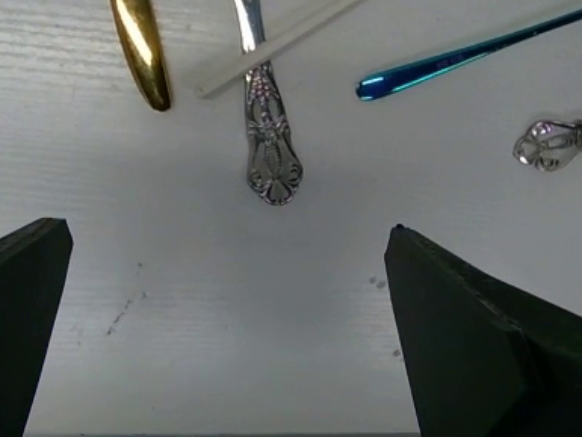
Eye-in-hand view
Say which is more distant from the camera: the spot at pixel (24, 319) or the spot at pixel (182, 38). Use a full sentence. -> Of the spot at pixel (24, 319) and the spot at pixel (182, 38), the more remote from the camera is the spot at pixel (182, 38).
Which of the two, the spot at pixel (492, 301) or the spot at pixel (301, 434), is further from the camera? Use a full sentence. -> Of the spot at pixel (492, 301) and the spot at pixel (301, 434), the one with the larger depth is the spot at pixel (301, 434).
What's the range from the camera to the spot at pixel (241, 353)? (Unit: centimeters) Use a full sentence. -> The camera's distance to the spot at pixel (241, 353) comes out to 30.3 centimetres.
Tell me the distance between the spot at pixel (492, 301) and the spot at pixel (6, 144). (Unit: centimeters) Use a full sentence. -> The spot at pixel (492, 301) and the spot at pixel (6, 144) are 23.1 centimetres apart.
